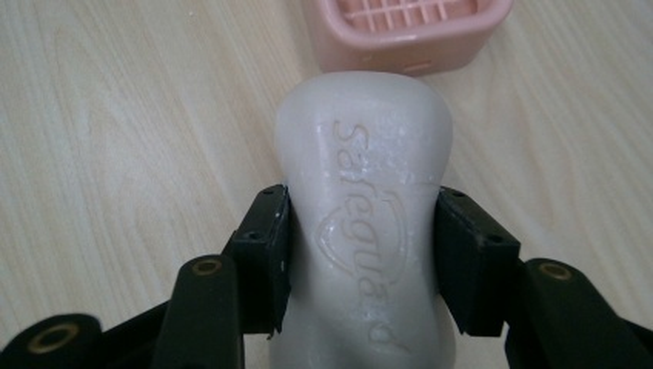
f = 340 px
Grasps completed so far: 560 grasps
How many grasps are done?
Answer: 560 grasps have been completed so far.
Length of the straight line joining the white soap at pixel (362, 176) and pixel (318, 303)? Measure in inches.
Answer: 1.2 inches.
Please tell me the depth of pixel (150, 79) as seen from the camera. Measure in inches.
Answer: 6.2 inches.
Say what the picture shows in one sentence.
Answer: A black gripper has its jaws on either side of a white bar of Safeguard soap, near a pink container on a light wood-grain surface.
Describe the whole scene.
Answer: A white bar of soap with raised Safeguard lettering sits between two black gripper jaws. Behind it, at the top of the view, is part of a pink container with a grid inside. The surface below is pale with a wood-grain pattern.
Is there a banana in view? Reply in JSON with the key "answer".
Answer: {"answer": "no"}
